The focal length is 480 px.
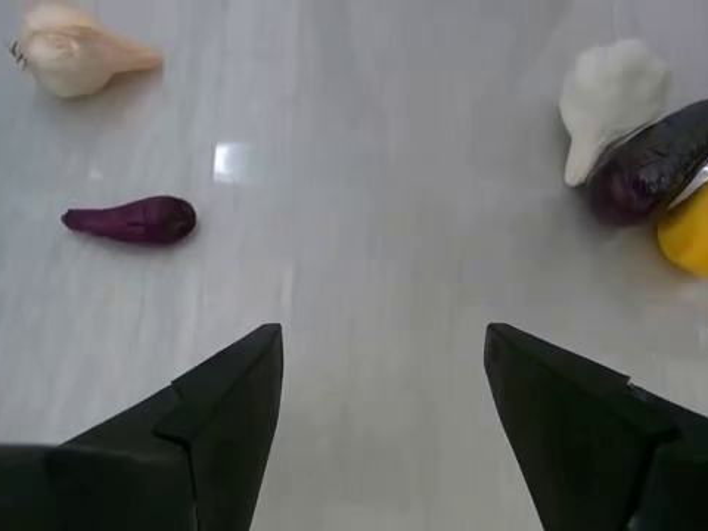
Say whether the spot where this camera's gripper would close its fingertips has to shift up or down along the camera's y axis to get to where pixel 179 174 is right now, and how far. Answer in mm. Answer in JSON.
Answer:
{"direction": "up", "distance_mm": 67}

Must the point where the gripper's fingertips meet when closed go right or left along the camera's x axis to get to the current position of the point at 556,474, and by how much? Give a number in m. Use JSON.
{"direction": "right", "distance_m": 0.027}

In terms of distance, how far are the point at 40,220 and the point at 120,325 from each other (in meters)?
0.067

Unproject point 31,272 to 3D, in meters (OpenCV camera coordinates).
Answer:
(-0.150, 0.003, 0.217)

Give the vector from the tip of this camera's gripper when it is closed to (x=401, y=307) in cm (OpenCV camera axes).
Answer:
(1.6, 0.1, 12.8)

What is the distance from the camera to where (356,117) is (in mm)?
272

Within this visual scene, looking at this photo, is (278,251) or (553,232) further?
(553,232)

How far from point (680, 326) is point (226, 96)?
275 millimetres

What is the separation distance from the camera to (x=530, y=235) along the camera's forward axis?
0.261 meters

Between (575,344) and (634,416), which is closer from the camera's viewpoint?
(634,416)

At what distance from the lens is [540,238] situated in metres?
0.261

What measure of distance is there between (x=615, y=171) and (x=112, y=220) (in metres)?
0.245

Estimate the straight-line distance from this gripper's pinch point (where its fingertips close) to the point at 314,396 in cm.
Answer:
11.7

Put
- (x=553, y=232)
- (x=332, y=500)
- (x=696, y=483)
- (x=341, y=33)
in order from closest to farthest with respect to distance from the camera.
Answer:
1. (x=696, y=483)
2. (x=332, y=500)
3. (x=553, y=232)
4. (x=341, y=33)

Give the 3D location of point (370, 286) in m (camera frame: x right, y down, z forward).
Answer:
(0.008, 0.011, 0.239)

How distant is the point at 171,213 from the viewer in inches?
8.78

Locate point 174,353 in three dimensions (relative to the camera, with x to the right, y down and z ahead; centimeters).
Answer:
(-8.1, 4.0, 21.4)

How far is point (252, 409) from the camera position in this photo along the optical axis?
0.270ft

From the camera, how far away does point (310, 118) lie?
0.267m

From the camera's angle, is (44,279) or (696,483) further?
(44,279)

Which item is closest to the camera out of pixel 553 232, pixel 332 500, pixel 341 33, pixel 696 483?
pixel 696 483

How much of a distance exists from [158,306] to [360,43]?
19.4cm

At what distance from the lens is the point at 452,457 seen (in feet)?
0.711

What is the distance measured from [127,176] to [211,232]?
0.175 feet

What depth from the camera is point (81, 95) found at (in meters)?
0.251

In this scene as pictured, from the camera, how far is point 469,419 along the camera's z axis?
0.733 feet

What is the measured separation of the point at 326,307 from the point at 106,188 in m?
0.126
